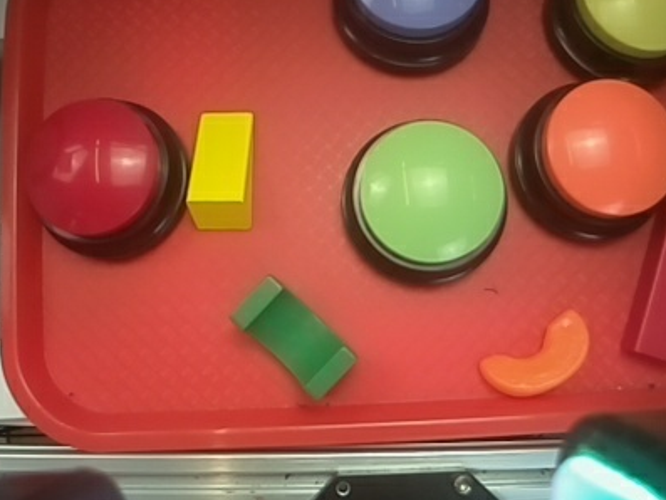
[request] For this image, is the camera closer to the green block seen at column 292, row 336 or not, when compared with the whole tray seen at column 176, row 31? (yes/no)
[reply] Yes.
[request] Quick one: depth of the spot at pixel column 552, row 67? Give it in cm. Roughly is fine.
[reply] 31
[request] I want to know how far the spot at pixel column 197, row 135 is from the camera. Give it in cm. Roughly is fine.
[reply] 31
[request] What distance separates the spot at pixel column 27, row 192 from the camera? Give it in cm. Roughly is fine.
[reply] 28
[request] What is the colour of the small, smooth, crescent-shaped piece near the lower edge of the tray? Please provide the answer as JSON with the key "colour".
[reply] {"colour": "orange"}
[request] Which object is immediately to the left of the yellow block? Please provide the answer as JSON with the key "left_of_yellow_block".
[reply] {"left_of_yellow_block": "red button"}
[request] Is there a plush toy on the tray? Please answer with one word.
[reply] No
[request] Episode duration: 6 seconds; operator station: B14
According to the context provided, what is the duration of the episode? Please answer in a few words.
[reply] 6 seconds
